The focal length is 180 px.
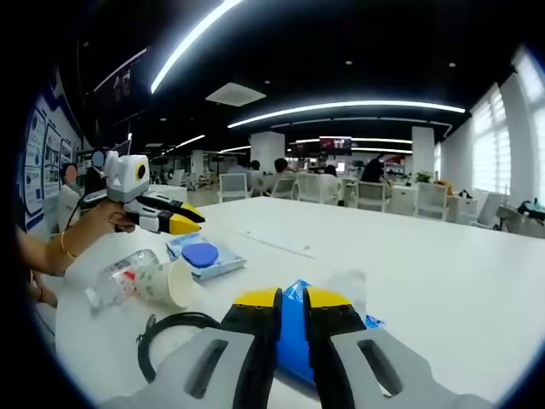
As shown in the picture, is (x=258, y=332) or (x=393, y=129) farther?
(x=393, y=129)

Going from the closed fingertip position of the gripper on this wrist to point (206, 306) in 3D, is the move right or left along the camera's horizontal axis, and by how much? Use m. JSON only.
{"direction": "left", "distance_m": 0.138}

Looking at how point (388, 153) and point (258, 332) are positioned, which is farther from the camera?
point (388, 153)

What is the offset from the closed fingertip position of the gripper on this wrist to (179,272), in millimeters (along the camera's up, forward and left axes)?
(-40, 89, 172)

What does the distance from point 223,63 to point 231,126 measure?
2.611 metres

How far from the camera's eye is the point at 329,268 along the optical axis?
0.356 meters

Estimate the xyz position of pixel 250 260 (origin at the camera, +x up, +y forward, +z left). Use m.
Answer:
(-0.119, 0.387, 0.085)

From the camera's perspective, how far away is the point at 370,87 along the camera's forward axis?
2.806 m

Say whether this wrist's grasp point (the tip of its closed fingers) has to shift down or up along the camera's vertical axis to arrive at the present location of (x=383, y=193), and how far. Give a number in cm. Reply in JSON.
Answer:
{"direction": "up", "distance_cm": 25.2}

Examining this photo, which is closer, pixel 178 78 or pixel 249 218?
pixel 249 218

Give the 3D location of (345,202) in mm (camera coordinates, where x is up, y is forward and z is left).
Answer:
(83, 2949, -954)

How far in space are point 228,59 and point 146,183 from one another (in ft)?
10.044

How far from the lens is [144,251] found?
258 millimetres

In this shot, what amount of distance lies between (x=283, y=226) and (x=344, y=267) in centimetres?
32.7

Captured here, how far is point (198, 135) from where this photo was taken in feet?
15.474

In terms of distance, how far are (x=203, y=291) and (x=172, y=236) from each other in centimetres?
33.4

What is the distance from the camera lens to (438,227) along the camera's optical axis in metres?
0.595

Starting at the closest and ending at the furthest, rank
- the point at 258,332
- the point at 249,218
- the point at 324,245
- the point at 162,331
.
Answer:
1. the point at 258,332
2. the point at 162,331
3. the point at 324,245
4. the point at 249,218

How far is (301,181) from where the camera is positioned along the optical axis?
2.905 meters

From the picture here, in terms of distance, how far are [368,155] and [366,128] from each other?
0.838 meters

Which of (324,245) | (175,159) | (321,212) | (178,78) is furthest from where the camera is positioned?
(175,159)

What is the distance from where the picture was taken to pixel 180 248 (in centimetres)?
37.7

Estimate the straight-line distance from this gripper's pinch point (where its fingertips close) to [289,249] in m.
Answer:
0.328

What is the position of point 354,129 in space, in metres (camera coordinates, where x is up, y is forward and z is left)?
(2.331, 4.773, -1.962)

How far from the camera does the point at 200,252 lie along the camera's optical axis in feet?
1.190

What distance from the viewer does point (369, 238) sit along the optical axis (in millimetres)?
521

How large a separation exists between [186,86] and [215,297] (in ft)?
13.066
